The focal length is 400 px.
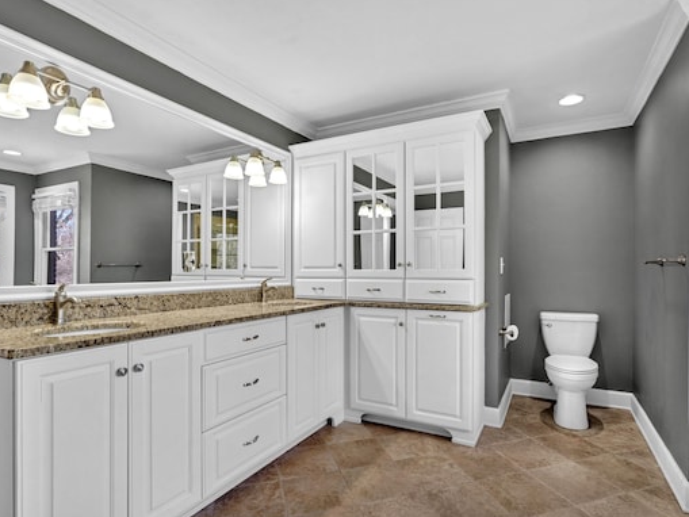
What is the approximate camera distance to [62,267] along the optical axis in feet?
6.25

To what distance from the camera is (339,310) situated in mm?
2969

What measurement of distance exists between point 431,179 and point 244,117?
141 centimetres

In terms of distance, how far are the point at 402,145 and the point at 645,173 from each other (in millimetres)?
1754

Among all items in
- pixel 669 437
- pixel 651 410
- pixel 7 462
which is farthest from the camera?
pixel 651 410

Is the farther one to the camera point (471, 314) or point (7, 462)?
point (471, 314)

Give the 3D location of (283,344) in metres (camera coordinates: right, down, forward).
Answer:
(-0.36, 0.51, 2.41)

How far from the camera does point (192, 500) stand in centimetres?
181

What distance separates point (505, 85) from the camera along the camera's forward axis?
275 cm

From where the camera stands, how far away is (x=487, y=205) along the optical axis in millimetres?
2931

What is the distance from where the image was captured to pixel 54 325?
1.80 meters

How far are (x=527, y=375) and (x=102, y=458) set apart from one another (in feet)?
11.0

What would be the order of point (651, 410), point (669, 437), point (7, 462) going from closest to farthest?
point (7, 462), point (669, 437), point (651, 410)

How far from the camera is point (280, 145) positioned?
10.7 ft

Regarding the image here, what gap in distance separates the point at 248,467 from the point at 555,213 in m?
3.15

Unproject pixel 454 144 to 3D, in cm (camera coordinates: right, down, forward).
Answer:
(75, -78, 272)

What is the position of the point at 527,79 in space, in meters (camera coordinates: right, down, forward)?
(1.22, -1.20, 2.65)

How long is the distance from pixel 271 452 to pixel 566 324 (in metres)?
2.56

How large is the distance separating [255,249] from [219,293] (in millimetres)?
460

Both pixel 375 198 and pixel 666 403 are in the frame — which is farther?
pixel 375 198

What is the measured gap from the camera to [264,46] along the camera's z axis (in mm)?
2300

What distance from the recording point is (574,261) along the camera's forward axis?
137 inches
